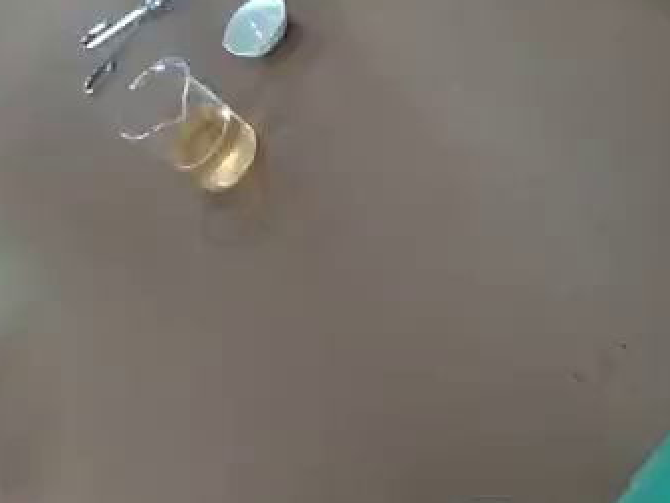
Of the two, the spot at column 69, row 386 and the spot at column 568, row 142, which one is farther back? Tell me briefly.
The spot at column 69, row 386, it's more distant.
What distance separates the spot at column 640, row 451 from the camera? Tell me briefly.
Estimated at 40.6 cm.
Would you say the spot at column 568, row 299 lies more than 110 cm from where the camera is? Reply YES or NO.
NO.
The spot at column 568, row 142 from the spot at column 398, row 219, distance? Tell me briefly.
Somewhere around 12.4 cm.
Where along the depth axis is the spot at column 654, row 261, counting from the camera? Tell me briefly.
44.4 cm from the camera.
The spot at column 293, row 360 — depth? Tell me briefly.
Close to 55.4 cm.
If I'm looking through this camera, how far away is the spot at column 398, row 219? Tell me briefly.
About 55.7 cm.
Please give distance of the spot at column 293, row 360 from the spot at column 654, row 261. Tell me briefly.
Approximately 24.5 cm.
